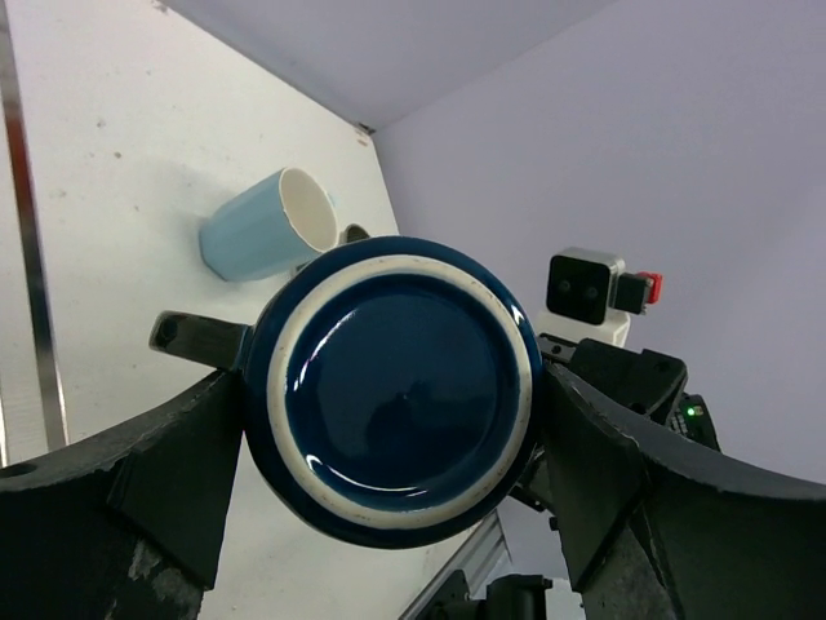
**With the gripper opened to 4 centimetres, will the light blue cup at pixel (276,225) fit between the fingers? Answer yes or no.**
No

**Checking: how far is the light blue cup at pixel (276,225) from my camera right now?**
Around 41.8 centimetres

